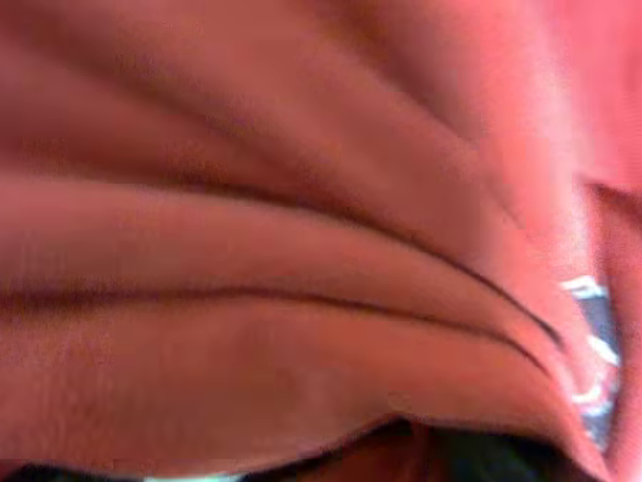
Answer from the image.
How far is the cloth seen at x=225, y=220 laterally from where the fingertips are in cm? -> Left: 1.0 centimeters.
